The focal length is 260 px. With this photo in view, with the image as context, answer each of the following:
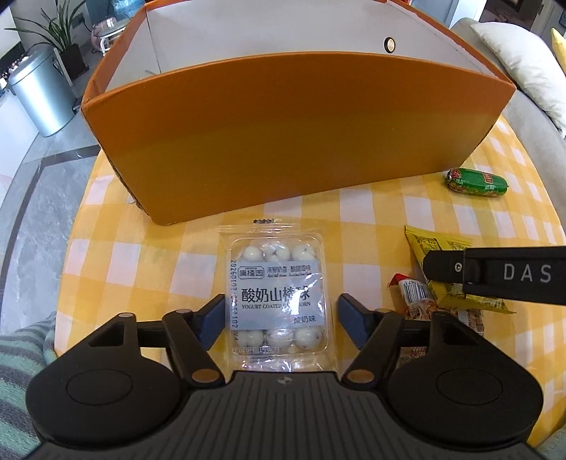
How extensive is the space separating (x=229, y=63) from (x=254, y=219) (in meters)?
0.11

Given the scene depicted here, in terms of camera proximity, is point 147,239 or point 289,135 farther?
point 147,239

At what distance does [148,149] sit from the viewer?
0.12 metres

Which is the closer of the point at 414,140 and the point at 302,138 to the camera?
the point at 302,138

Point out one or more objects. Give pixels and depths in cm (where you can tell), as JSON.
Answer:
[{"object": "orange box", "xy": [283, 134], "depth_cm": 13.4}, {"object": "metal bin", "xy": [39, 91]}, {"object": "yellow packet", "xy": [441, 248]}, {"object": "small wrapped snack", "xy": [414, 294], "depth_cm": 14.4}]

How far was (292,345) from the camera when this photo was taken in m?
0.13

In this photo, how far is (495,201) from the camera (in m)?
0.21

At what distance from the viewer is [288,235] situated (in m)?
0.16

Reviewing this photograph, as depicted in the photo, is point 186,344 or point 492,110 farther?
point 492,110

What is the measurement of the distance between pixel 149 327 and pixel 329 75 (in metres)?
0.13

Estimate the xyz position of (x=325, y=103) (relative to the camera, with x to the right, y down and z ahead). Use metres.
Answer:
(0.021, -0.068, 0.121)

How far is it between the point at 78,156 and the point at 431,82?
1.07 meters

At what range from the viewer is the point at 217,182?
0.509 ft

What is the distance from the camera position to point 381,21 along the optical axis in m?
0.24

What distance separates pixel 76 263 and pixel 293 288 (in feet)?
0.57

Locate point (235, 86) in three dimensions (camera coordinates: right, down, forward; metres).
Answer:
(-0.021, -0.065, 0.100)

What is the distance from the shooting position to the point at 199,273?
167mm

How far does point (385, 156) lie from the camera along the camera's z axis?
0.581ft
